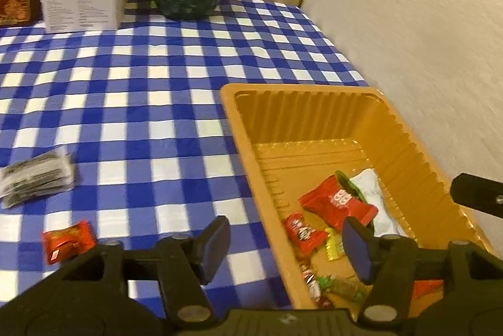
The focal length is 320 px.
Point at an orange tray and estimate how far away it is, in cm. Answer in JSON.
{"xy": [294, 134], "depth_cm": 37.8}
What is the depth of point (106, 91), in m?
0.351
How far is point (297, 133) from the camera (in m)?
0.378
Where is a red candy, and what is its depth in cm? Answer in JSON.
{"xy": [330, 201], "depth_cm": 29.9}
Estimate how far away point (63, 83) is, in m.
0.334
